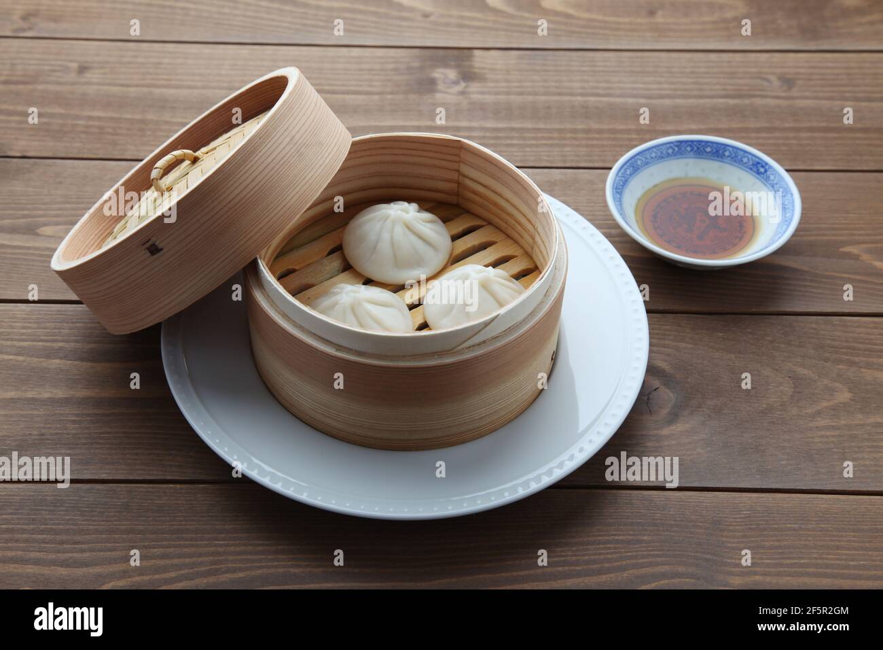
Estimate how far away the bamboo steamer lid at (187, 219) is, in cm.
58.7
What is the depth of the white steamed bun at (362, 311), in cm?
60.9
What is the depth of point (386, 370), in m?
0.597
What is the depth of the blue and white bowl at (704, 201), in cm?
71.7
